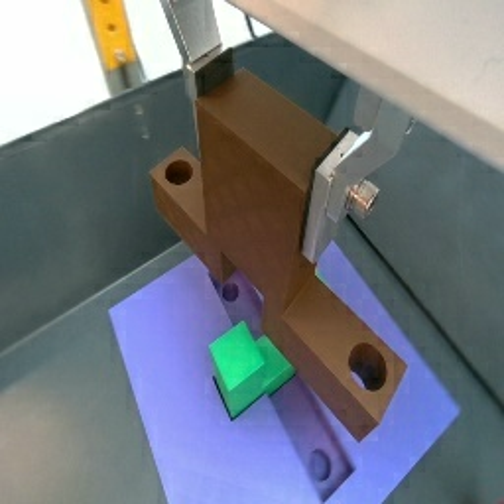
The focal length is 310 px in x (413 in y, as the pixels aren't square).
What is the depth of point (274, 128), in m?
0.125
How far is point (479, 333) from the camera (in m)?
0.319
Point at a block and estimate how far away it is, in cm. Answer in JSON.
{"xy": [239, 365], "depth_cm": 21.9}
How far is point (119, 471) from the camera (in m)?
0.283
